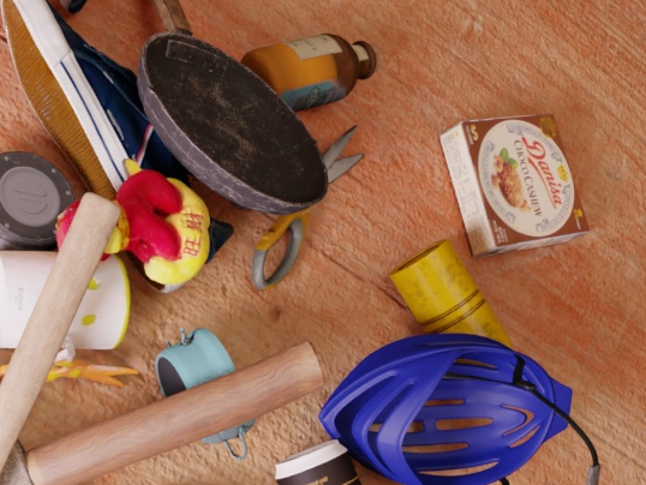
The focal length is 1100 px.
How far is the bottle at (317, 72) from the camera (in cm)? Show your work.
Edge pixels: (255, 73), (373, 47)
True size parallel to the image plane ~ 12.1 cm
Apparent size = sqrt((373 - 255)**2 + (73 - 47)**2) = 121 px
Distance from the camera = focal length * true size / apparent size = 1100 * 12.1 / 121 = 110.0 cm
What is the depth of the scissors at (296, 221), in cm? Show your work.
Edge pixels: (355, 126), (253, 286)
True size parallel to the image plane ~ 18.7 cm
Apparent size = sqrt((355 - 253)**2 + (286 - 126)**2) = 190 px
Distance from the camera = focal length * true size / apparent size = 1100 * 18.7 / 190 = 108.3 cm
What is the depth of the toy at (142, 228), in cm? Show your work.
Edge pixels: (66, 209), (205, 264)
True size parallel to the image plane ~ 12.2 cm
Apparent size = sqrt((205 - 66)**2 + (264 - 209)**2) = 149 px
Distance from the camera = focal length * true size / apparent size = 1100 * 12.2 / 149 = 90.1 cm
